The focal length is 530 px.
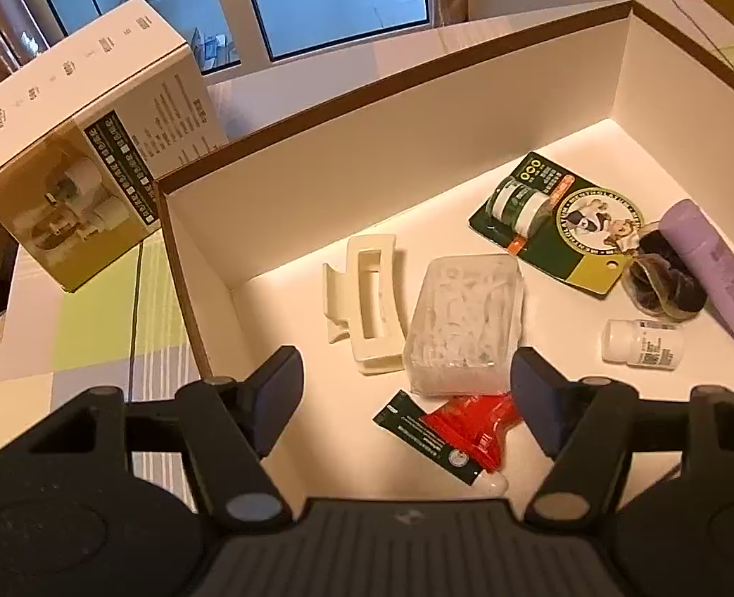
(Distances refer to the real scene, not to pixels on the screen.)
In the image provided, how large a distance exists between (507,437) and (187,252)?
0.21 meters

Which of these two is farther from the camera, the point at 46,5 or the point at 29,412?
the point at 46,5

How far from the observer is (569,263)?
13.44 inches

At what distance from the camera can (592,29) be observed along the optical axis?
1.027 feet

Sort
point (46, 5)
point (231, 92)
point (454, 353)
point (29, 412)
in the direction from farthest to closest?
1. point (46, 5)
2. point (231, 92)
3. point (29, 412)
4. point (454, 353)

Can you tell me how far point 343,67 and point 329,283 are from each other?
0.877 feet

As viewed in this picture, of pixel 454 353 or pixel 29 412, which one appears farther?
pixel 29 412

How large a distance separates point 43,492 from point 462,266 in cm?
28.4

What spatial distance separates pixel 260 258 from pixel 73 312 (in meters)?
0.18

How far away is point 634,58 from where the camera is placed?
33.6 cm

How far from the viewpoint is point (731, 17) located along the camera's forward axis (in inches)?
21.46

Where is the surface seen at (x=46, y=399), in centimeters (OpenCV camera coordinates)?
(-25.1, 8.6, 35.3)

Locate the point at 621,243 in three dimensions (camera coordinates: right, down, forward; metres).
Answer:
(0.179, -0.036, 0.341)

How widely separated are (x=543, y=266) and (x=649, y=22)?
198 mm

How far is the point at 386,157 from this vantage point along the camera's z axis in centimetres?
33.6

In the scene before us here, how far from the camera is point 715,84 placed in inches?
10.78

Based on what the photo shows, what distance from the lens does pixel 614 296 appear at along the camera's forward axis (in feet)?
1.08

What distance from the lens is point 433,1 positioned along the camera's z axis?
1.41 metres

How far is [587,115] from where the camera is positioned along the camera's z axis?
38.8cm

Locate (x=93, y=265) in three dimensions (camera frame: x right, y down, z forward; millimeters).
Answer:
(-227, -22, 394)

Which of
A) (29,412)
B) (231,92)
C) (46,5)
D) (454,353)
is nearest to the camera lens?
(454,353)

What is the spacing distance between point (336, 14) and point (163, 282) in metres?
1.91
